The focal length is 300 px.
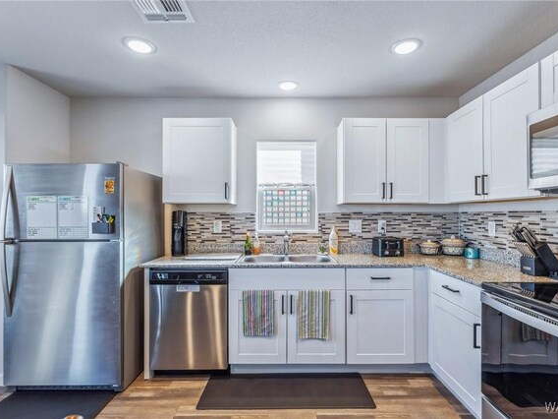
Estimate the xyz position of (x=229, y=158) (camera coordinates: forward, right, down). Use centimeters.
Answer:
(272, -44, -46)

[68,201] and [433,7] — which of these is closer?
[433,7]

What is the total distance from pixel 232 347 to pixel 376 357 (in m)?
1.13

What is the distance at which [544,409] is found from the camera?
127cm

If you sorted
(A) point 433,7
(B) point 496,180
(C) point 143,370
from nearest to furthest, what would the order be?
(A) point 433,7, (B) point 496,180, (C) point 143,370

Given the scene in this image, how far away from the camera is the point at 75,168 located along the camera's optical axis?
2193mm

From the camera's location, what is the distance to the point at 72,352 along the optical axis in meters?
2.19

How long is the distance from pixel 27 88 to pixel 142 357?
96.3 inches

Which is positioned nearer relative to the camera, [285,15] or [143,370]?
[285,15]

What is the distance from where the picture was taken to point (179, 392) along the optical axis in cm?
220

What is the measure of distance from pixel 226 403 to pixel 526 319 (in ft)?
6.08

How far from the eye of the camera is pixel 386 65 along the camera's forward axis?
2310 mm

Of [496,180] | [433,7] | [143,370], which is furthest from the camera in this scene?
[143,370]

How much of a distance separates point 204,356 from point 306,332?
818mm

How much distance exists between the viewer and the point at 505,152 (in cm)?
193

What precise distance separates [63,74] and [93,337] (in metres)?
2.14

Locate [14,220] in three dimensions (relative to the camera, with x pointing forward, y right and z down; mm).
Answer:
(2174, -1878, 80)

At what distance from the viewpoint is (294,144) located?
306 cm

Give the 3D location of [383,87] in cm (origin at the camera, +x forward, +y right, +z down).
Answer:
(272, 96, -112)

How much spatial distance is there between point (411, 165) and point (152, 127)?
254cm

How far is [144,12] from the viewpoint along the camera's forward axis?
1716mm

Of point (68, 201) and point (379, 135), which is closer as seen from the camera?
point (68, 201)

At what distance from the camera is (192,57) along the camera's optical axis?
2.24 metres
